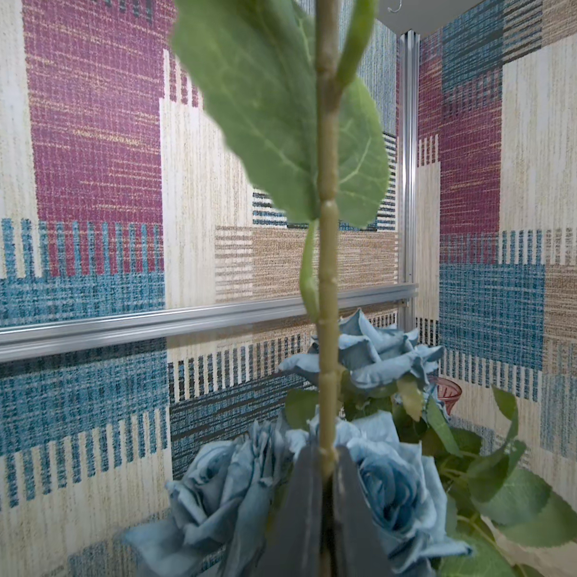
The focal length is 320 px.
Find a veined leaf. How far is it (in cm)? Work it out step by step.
Position in the image: (554, 527)
Endpoints: (518, 543), (572, 509)
Size in pixels = √((572 - 518)² + (543 - 509)²) = 64 px
Real size ≈ 3.5 cm
Depth = focal length · real size / size in pixels = 320 · 3.5 / 64 = 17.5 cm
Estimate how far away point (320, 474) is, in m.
0.08
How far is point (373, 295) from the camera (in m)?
0.69
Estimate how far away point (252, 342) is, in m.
0.57
